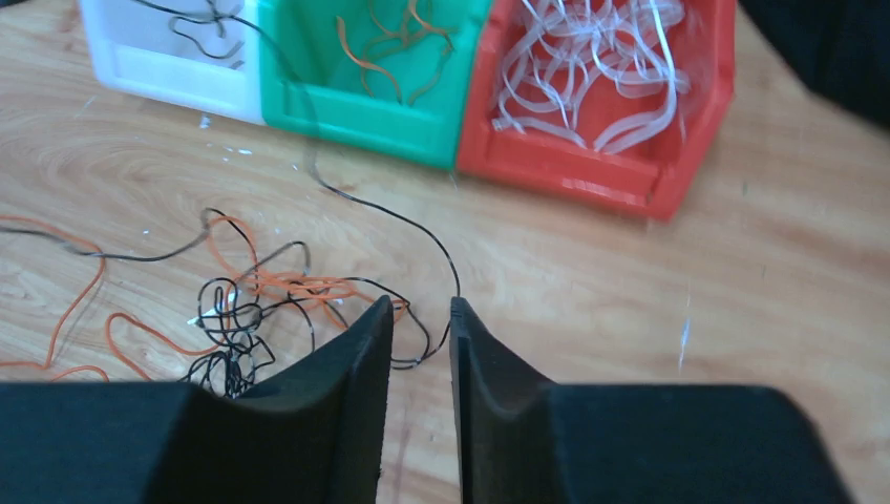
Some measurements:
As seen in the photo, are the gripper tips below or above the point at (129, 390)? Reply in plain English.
The gripper tips appear above the point at (129, 390) in the photo.
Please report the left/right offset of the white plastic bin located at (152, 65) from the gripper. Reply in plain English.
That's 173 mm left.
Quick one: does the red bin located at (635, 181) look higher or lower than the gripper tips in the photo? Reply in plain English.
The red bin located at (635, 181) is higher in the photo.
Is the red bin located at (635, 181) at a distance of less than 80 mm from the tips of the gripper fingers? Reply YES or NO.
NO
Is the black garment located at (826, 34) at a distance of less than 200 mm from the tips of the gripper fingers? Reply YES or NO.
NO
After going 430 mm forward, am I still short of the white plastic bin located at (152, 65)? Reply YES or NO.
NO
